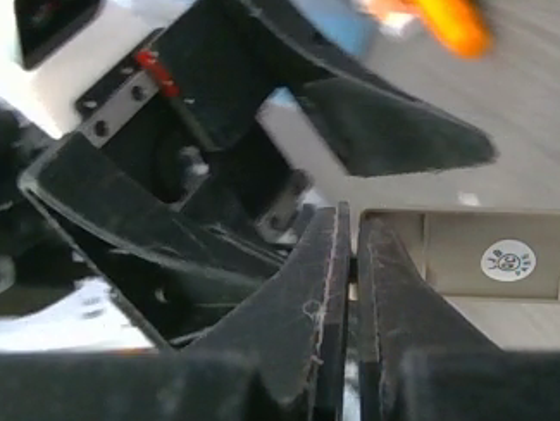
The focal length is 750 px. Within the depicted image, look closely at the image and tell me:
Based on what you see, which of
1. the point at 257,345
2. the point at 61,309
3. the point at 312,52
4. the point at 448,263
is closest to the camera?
the point at 257,345

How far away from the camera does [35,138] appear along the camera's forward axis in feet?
1.074

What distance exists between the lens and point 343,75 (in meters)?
0.276

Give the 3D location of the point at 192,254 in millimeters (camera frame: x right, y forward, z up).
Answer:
(-26, 233, -13)

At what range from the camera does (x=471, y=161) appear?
0.886ft

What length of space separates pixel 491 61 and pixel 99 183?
1.159ft

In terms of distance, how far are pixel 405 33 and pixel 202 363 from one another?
1.853 feet

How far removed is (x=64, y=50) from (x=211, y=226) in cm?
7.9

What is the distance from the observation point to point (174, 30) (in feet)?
0.900

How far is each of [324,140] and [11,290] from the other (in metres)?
0.164

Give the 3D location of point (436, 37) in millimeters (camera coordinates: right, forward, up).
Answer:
(122, 561, 135)

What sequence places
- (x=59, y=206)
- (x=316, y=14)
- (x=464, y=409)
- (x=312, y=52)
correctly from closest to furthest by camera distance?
1. (x=464, y=409)
2. (x=59, y=206)
3. (x=312, y=52)
4. (x=316, y=14)

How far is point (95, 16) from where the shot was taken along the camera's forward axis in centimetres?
26.6

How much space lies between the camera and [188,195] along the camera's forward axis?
10.92 inches

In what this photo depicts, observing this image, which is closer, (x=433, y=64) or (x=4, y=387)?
(x=4, y=387)

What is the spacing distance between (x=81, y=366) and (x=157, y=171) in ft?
0.814

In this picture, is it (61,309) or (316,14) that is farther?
(316,14)

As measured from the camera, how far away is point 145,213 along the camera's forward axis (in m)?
0.237

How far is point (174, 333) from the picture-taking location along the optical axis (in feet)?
0.856

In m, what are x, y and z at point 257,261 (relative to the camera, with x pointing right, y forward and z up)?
(-0.006, 0.233, -0.015)

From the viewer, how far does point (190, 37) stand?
0.278 m

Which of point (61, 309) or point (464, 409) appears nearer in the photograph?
point (464, 409)
